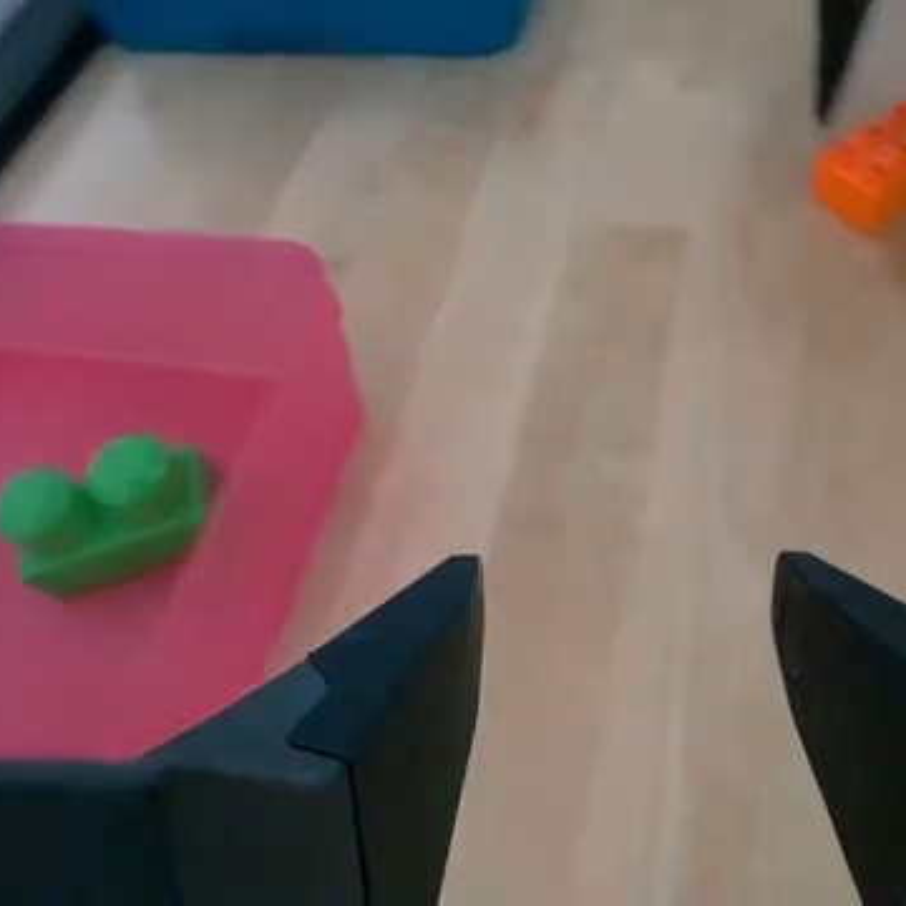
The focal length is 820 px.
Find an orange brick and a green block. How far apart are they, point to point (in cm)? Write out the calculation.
Orange brick: at (879, 172), depth ≈ 31.1 cm
Green block: at (106, 527), depth ≈ 27.1 cm
Gap across the image ≈ 30.5 cm
Depth gap = 31.1 − 27.1 = 4.0 cm
Straight-line distance = √(gap across the image² + depth gap²) = √(30.5² + 4.0²) = 30.8 cm
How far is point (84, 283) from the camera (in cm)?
30.2
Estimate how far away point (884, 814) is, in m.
0.077
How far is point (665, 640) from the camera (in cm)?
25.0
